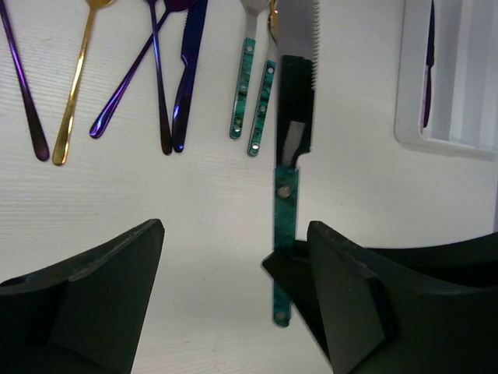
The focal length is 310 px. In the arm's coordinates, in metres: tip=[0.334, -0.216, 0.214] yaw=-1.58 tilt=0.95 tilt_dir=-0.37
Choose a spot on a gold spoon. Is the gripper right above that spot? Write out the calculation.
Gold spoon: at (59, 156)
Where the gripper would land: (160, 204)
Error right in the picture ≈ -0.093 m
Error up in the picture ≈ 0.046 m
Picture right, in the arm's axes = (cos(yaw), sin(yaw)) = (cos(-1.58), sin(-1.58)) = (-0.009, -1.000)
Picture up, in the arm's axes = (-sin(yaw), cos(yaw)) = (1.000, -0.009)
Move = error right · picture right + error up · picture up = -0.093 · (-0.009, -1.000) + 0.046 · (1.000, -0.009) = (0.047, 0.093) m
New position = tip + move = (0.334, -0.216) + (0.047, 0.093) = (0.381, -0.123) m
Distance to move = √(0.047² + 0.093²) = 0.104 m
Lined up (within 0.02 m)? 0.104 ≥ 0.02, so no
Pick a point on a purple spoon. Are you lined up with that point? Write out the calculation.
Purple spoon: at (110, 109)
Where the gripper would land: (160, 204)
Error right in the picture ≈ -0.050 m
Error up in the picture ≈ 0.094 m
Picture right, in the arm's axes = (cos(yaw), sin(yaw)) = (cos(-1.58), sin(-1.58)) = (-0.009, -1.000)
Picture up, in the arm's axes = (-sin(yaw), cos(yaw)) = (1.000, -0.009)
Move = error right · picture right + error up · picture up = -0.050 · (-0.009, -1.000) + 0.094 · (1.000, -0.009) = (0.094, 0.049) m
New position = tip + move = (0.334, -0.216) + (0.094, 0.049) = (0.428, -0.167) m
Distance to move = √(0.094² + 0.049²) = 0.106 m
Lined up (within 0.02 m)? 0.106 ≥ 0.02, so no
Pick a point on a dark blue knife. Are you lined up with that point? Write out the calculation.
Dark blue knife: at (194, 26)
Where the gripper would land: (160, 204)
Error right in the picture ≈ 0.032 m
Error up in the picture ≈ 0.189 m
Picture right, in the arm's axes = (cos(yaw), sin(yaw)) = (cos(-1.58), sin(-1.58)) = (-0.009, -1.000)
Picture up, in the arm's axes = (-sin(yaw), cos(yaw)) = (1.000, -0.009)
Move = error right · picture right + error up · picture up = 0.032 · (-0.009, -1.000) + 0.189 · (1.000, -0.009) = (0.189, -0.034) m
New position = tip + move = (0.334, -0.216) + (0.189, -0.034) = (0.523, -0.250) m
Distance to move = √(0.189² + (-0.034)²) = 0.192 m
Lined up (within 0.02 m)? 0.192 ≥ 0.02, so no
